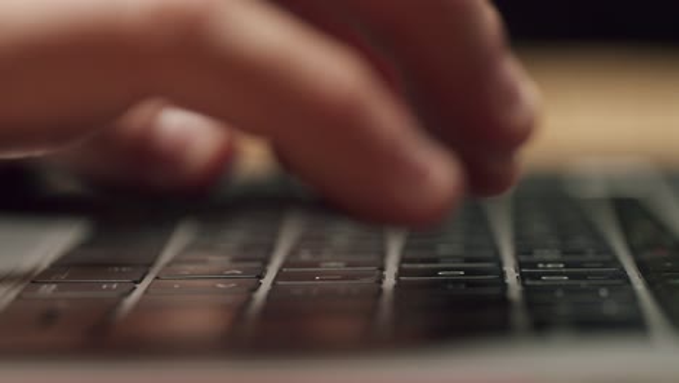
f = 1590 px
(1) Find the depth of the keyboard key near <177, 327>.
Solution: 8.2 inches
